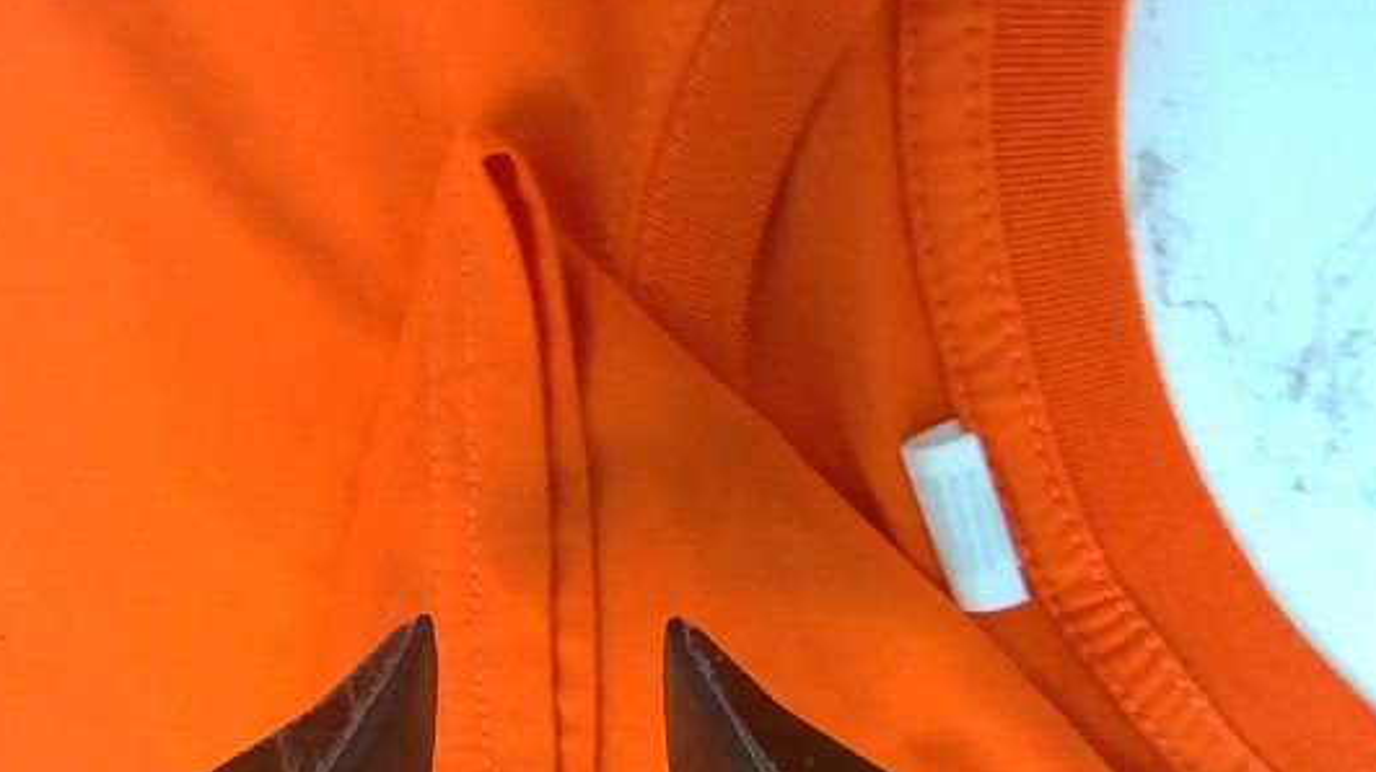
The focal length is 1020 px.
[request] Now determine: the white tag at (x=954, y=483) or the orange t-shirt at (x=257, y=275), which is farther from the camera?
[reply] The orange t-shirt.
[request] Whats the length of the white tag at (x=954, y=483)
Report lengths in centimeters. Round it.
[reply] ~3 cm.
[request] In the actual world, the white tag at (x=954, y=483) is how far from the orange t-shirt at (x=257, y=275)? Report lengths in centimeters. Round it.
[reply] ~12 cm.
